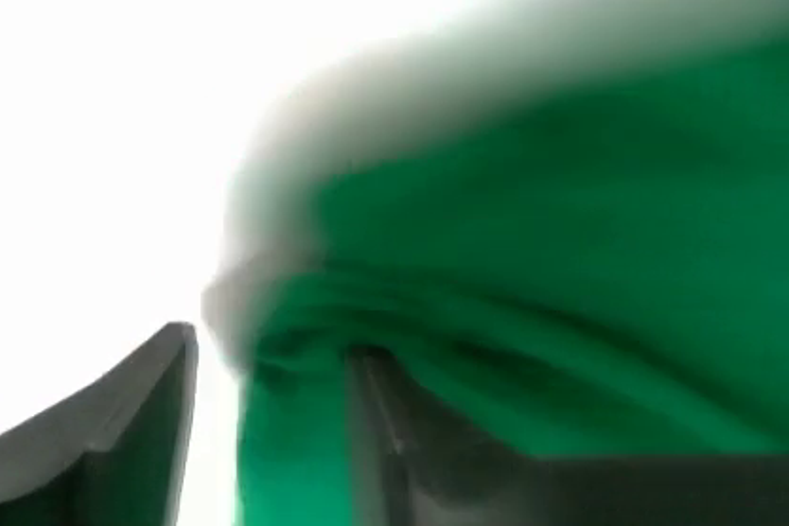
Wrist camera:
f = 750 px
Which way is the green t-shirt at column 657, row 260 from the gripper, left or right? Answer: Right
